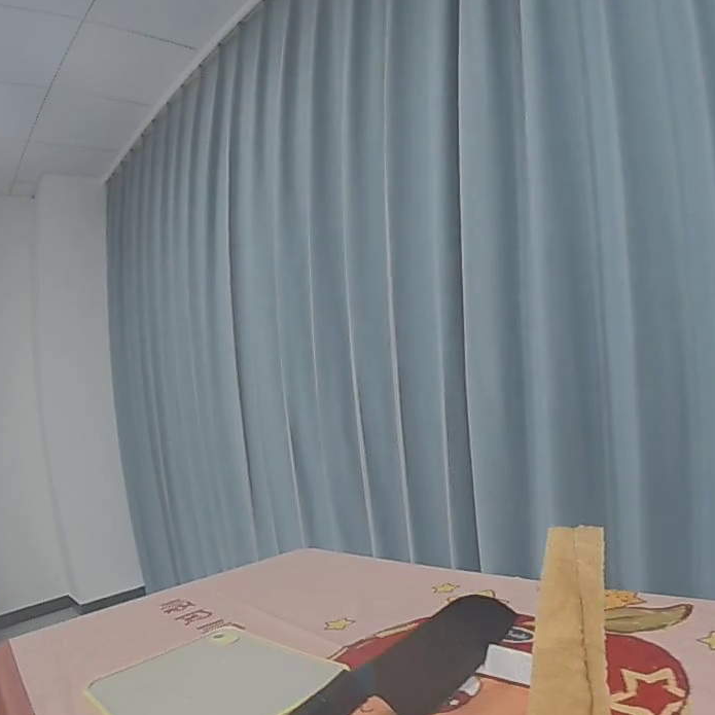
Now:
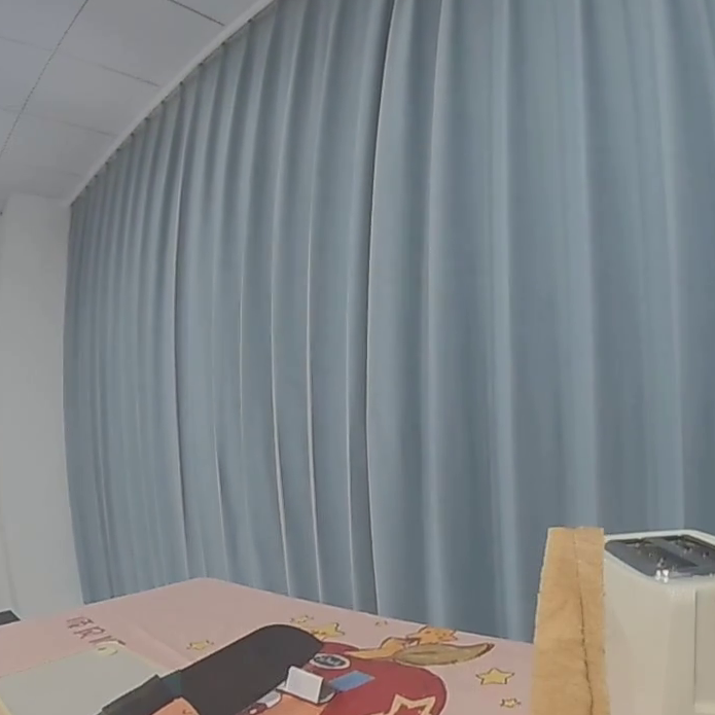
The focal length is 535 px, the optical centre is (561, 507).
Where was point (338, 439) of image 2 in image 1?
[431, 399]
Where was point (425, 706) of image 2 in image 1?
[666, 680]
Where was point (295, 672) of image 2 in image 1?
[496, 651]
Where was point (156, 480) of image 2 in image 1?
[221, 456]
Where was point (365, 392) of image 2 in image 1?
[461, 347]
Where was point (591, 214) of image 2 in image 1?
[713, 149]
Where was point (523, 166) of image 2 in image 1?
[630, 101]
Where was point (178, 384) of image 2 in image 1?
[240, 354]
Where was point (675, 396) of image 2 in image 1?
out of view
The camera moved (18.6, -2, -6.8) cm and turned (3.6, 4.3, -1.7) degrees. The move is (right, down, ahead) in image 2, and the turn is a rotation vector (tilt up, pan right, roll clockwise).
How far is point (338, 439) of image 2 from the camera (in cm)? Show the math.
In image 1: (431, 399)
Lens distortion: too large to triangulate
Depth ≈ 143.1 cm
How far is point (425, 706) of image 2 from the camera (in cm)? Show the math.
In image 1: (666, 680)
Lens distortion: too large to triangulate
Depth ≈ 50.0 cm
